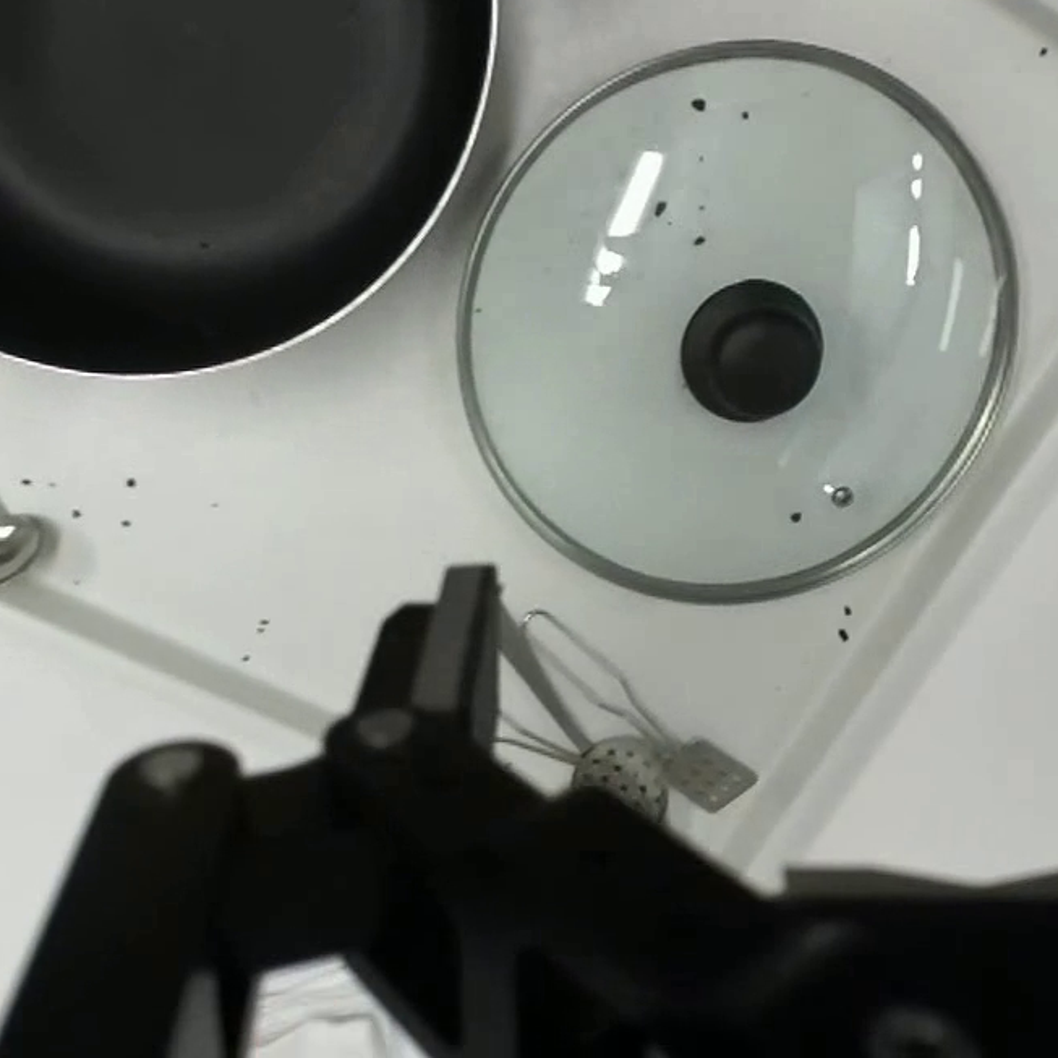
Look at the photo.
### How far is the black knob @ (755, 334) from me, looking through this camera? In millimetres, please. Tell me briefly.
The distance from the camera to the black knob @ (755, 334) is 479 millimetres.

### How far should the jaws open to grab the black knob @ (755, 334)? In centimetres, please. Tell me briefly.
To grasp the black knob @ (755, 334), the gripper must open about 5.8 centimetres.

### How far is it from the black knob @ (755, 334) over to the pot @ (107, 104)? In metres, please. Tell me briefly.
Between the black knob @ (755, 334) and the pot @ (107, 104), the distance is 0.277 metres.

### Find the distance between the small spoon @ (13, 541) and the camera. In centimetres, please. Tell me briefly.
The z-distance from the camera to the small spoon @ (13, 541) is 52.6 centimetres.

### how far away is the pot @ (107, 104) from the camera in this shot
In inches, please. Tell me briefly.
Seen from the camera, the pot @ (107, 104) lies at a depth of 18.8 inches.

